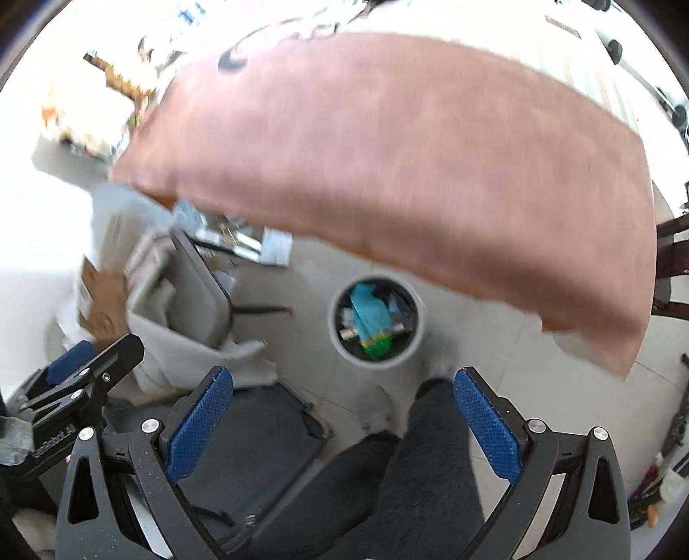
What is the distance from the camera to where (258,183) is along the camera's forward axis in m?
0.255

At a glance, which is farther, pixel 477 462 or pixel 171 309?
pixel 477 462

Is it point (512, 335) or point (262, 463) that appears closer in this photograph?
point (262, 463)

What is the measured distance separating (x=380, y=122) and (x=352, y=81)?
3.06 inches

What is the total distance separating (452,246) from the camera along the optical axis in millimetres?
207

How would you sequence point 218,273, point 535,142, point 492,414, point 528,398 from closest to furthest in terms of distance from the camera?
1. point 492,414
2. point 535,142
3. point 528,398
4. point 218,273

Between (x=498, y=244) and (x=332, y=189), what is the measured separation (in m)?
0.154

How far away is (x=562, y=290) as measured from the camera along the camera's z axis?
6.86 inches

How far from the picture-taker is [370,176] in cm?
22.2

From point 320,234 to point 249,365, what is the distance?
715 mm

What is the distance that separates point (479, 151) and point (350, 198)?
13.0 cm

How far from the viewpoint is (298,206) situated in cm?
25.0

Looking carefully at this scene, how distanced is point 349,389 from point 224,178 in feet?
2.749

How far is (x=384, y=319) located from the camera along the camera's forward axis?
0.686m

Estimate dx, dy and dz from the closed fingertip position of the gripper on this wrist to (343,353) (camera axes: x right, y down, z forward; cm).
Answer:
(0.8, 12.6, 54.5)

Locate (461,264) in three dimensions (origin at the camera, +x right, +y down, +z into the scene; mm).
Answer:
(104, -21, 213)

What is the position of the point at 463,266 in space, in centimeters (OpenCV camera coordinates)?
(10.6, -2.0, 21.2)

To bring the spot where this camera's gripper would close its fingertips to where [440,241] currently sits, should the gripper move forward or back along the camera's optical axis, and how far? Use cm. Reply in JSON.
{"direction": "forward", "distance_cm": 8.1}

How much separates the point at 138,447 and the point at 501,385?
1.012 m

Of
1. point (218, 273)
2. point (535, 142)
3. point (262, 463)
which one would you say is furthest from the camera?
point (218, 273)

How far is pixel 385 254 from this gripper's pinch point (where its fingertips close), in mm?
139

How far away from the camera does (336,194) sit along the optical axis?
231mm

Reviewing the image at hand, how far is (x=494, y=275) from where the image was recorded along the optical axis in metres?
0.204

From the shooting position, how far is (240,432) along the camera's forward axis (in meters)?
0.650

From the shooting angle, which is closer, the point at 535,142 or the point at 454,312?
the point at 535,142

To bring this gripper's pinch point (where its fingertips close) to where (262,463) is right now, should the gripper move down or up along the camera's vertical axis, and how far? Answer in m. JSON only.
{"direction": "down", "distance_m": 0.431}

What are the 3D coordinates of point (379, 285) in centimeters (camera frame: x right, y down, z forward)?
(10.6, -1.0, 72.1)
